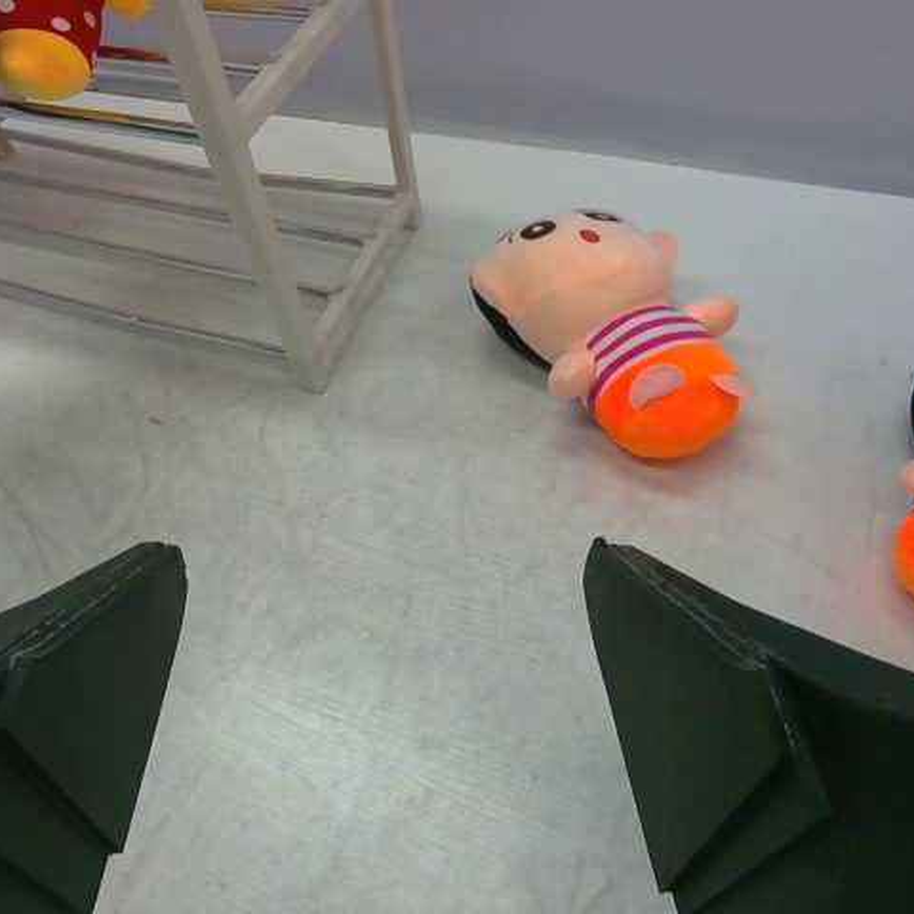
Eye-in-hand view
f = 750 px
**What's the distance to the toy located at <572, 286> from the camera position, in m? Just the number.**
0.418

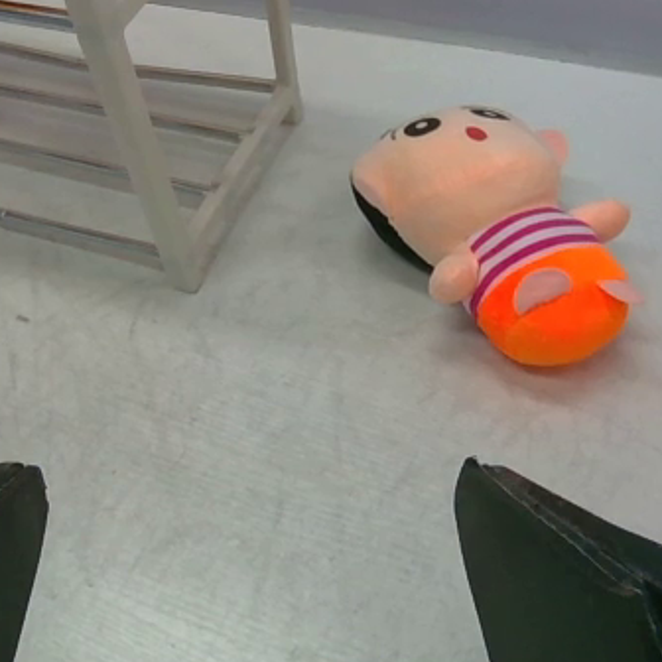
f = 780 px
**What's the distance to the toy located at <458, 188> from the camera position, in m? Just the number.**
0.415

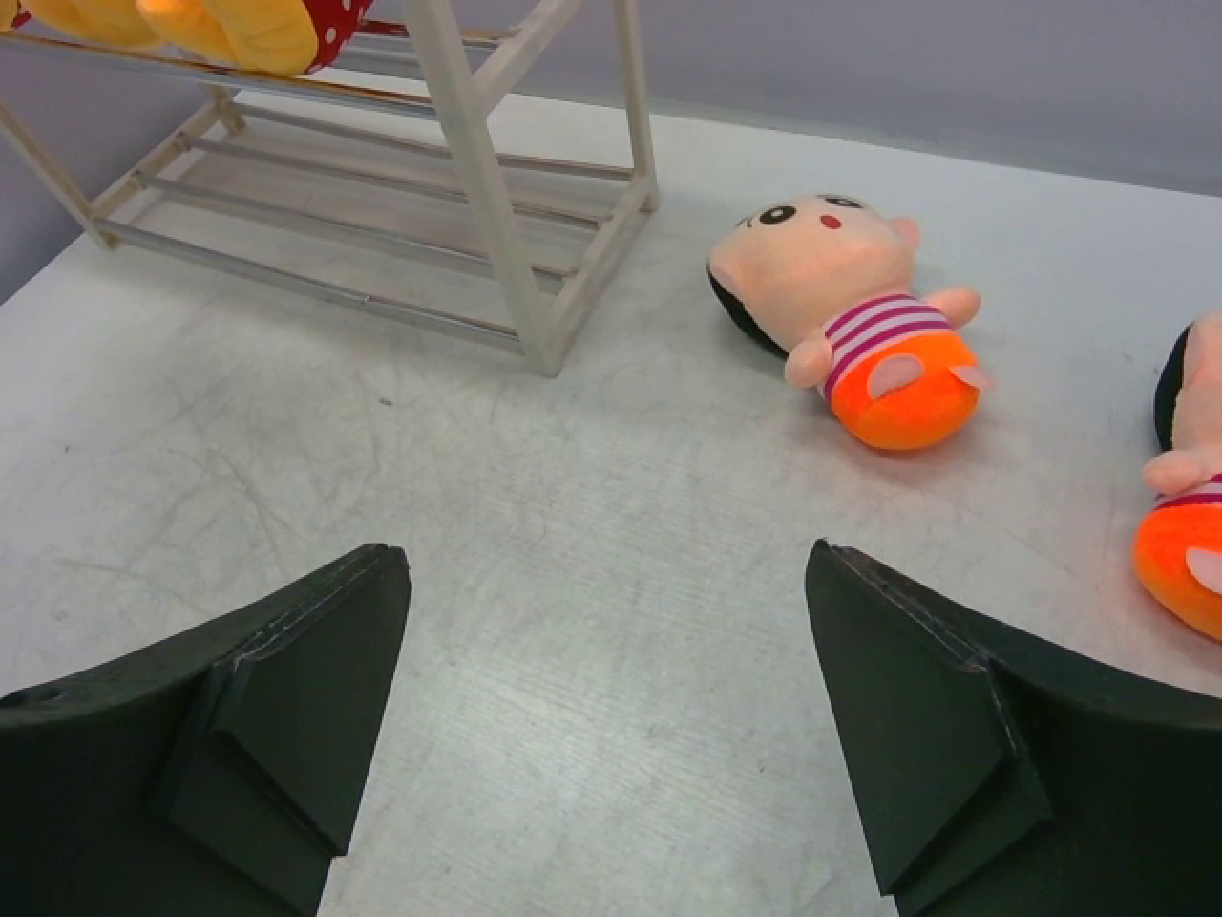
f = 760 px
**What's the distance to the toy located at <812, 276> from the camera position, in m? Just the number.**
0.411

